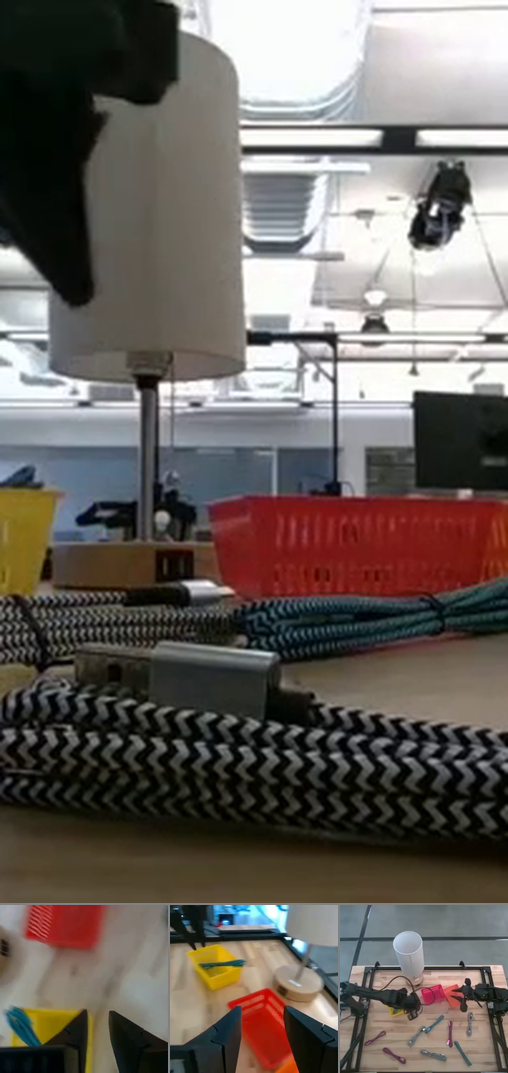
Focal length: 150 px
the yellow basket located at (215, 965) ahead of fingertips along the approach axis:
358 mm
the red basket located at (262, 1023) separation from fingertips:
250 mm
the yellow basket located at (215, 965) left-right relation to gripper:
left
